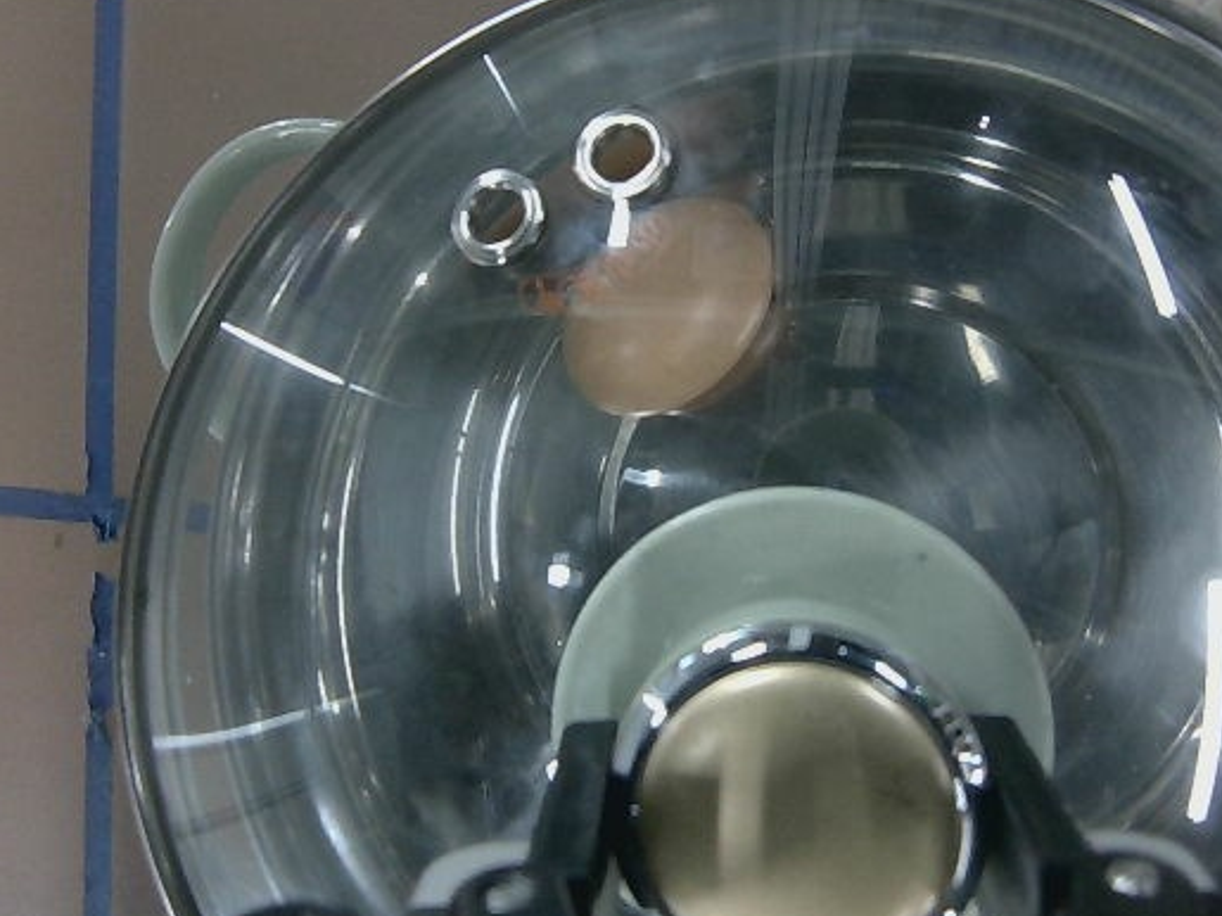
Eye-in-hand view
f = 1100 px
A grasp on the light-brown egg requires a jaw opening of about 5.6 centimetres.
In this photo, of the beige-gold knob and the light-brown egg, the more distant one is the light-brown egg.
